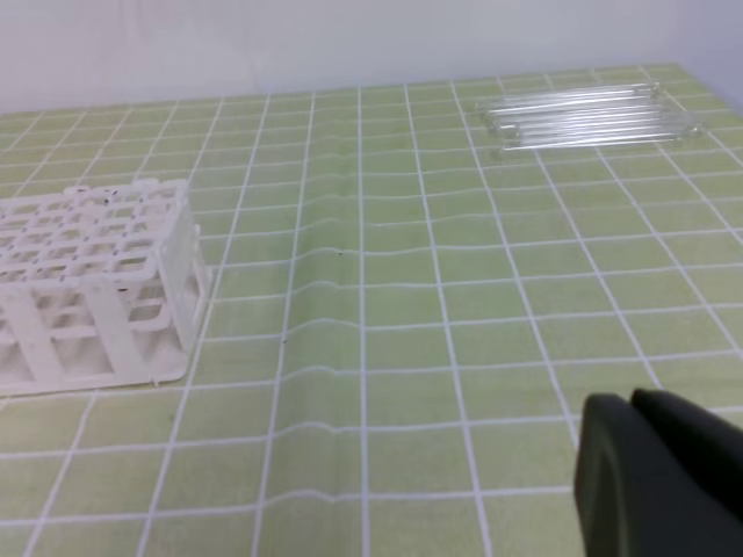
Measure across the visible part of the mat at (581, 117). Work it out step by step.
True size ~ 17.3 cm
Edges: (487, 127), (684, 108)
Size in pixels = sqrt((684 - 487)**2 + (127 - 108)**2) = 198 px
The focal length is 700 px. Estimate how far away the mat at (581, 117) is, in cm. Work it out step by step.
Distance = focal length * true size / size in pixels = 700 * 17.3 / 198 = 61.2 cm
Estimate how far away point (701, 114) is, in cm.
61.3
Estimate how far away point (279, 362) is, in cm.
37.7
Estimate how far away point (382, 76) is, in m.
0.748
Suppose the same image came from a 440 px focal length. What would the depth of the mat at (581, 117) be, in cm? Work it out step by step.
Distance = focal length * true size / size in pixels = 440 * 17.3 / 198 = 38.4 cm
